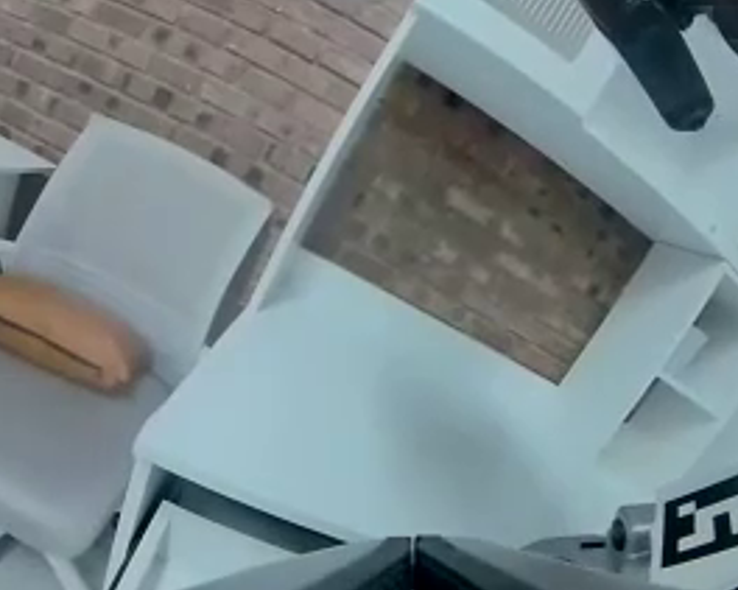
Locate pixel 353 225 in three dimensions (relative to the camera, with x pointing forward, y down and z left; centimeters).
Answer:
(89.2, -14.8, 3.3)

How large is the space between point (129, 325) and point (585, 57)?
90.4 centimetres

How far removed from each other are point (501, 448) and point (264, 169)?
2.292ft

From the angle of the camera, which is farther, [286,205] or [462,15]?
[286,205]

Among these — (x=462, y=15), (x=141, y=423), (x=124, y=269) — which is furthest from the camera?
(x=124, y=269)

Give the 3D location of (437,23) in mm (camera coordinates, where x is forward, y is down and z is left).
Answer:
(534, -377, -87)

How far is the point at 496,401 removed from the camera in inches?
31.25

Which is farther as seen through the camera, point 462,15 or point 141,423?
point 141,423

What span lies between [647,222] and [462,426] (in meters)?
0.580

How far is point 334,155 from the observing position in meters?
0.575

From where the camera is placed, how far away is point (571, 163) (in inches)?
29.60

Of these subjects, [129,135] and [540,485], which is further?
[129,135]

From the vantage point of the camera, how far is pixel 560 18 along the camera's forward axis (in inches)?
20.51

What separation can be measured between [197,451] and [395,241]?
2.163ft

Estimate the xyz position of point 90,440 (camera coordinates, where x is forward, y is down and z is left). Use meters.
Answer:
(0.604, 0.225, 0.456)

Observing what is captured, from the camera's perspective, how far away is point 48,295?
2.239 feet

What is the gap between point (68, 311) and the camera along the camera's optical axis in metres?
0.678

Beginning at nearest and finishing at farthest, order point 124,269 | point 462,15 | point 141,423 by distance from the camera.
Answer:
point 462,15 → point 141,423 → point 124,269

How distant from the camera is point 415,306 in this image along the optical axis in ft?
3.090

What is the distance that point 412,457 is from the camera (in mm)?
470

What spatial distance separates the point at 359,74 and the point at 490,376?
683mm

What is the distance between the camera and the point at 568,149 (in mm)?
693

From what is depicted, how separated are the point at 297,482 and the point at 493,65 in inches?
23.41
